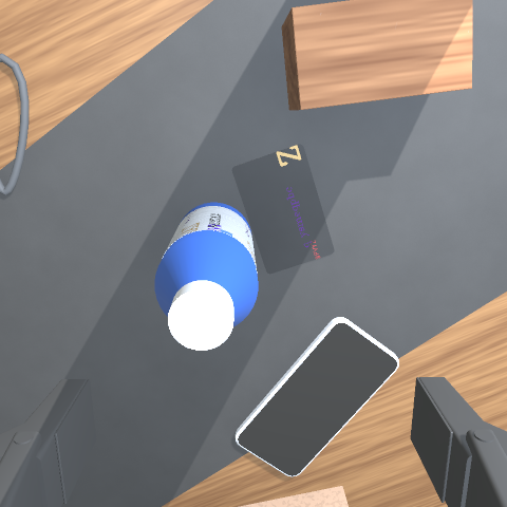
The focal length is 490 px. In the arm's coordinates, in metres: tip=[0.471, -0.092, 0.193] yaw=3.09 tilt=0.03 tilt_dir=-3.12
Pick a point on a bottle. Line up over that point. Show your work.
Bottle: pixel (207, 276)
Going straight down, the gripper lands at: (246, 299)
Gap right in the image ≈ -0.020 m
Gap up in the image ≈ 0.017 m
Image right, in the arm's axes = (cos(yaw), sin(yaw)) = (cos(3.09), sin(3.09)) = (-0.999, 0.052)
Image up, in the arm's axes = (-sin(yaw), cos(yaw)) = (-0.052, -0.999)
Move = gap right × image right + gap up × image up = -0.020 × (-0.999, 0.052) + 0.017 × (-0.052, -0.999) = (0.019, -0.018) m
Goal = tip + move = (0.471, -0.092) + (0.019, -0.018) = (0.490, -0.110) m
Length of the move = √(0.019² + (-0.018)²) = 0.026 m
Lined up to begin with (within 0.02 m)? 0.026 ≥ 0.02, so no
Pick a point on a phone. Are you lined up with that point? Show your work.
Phone: pixel (317, 397)
Going straight down, the gripper lands at: (246, 299)
Gap right in the image ≈ 0.059 m
Gap up in the image ≈ -0.128 m
Image right, in the arm's axes = (cos(yaw), sin(yaw)) = (cos(3.09), sin(3.09)) = (-0.999, 0.052)
Image up, in the arm's axes = (-sin(yaw), cos(yaw)) = (-0.052, -0.999)
Move = gap right × image right + gap up × image up = 0.059 × (-0.999, 0.052) + (-0.128) × (-0.052, -0.999) = (-0.052, 0.131) m
Goal = tip + move = (0.471, -0.092) + (-0.052, 0.131) = (0.419, 0.039) m
Length of the move = √((-0.052)² + 0.131²) = 0.141 m
Lined up (within 0.02 m)? 0.141 ≥ 0.02, so no
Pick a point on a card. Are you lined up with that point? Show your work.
Card: pixel (283, 208)
Going straight down, the gripper lands at: (246, 299)
Gap right in the image ≈ 0.030 m
Gap up in the image ≈ 0.026 m
Image right, in the arm's axes = (cos(yaw), sin(yaw)) = (cos(3.09), sin(3.09)) = (-0.999, 0.052)
Image up, in the arm's axes = (-sin(yaw), cos(yaw)) = (-0.052, -0.999)
Move = gap right × image right + gap up × image up = 0.030 × (-0.999, 0.052) + 0.026 × (-0.052, -0.999) = (-0.031, -0.024) m
Goal = tip + move = (0.471, -0.092) + (-0.031, -0.024) = (0.440, -0.116) m
Length of the move = √((-0.031)² + (-0.024)²) = 0.039 m
Lined up (within 0.02 m)? 0.039 ≥ 0.02, so no
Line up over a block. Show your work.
Block: pixel (376, 51)
Going straight down, the gripper lands at: (246, 299)
Gap right in the image ≈ 0.075 m
Gap up in the image ≈ 0.126 m
Image right, in the arm's axes = (cos(yaw), sin(yaw)) = (cos(3.09), sin(3.09)) = (-0.999, 0.052)
Image up, in the arm's axes = (-sin(yaw), cos(yaw)) = (-0.052, -0.999)
Move = gap right × image right + gap up × image up = 0.075 × (-0.999, 0.052) + 0.126 × (-0.052, -0.999) = (-0.081, -0.122) m
Goal = tip + move = (0.471, -0.092) + (-0.081, -0.122) = (0.390, -0.214) m
Length of the move = √((-0.081)² + (-0.122)²) = 0.146 m
Lined up to begin with (within 0.02 m)? 0.146 ≥ 0.02, so no
